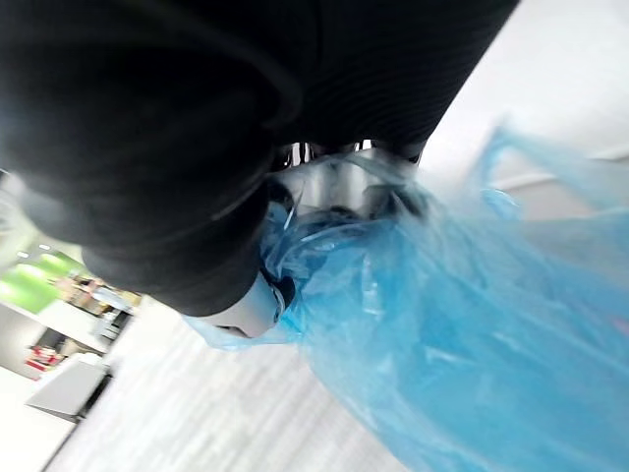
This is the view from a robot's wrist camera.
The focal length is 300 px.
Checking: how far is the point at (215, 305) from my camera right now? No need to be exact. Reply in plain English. About 10 cm from the camera.
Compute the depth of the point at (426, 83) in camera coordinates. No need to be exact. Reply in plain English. Looks like 6 cm.
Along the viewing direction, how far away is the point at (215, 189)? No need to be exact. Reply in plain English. That's 6 cm.
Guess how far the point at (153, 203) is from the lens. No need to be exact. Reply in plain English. 6 cm, roughly.
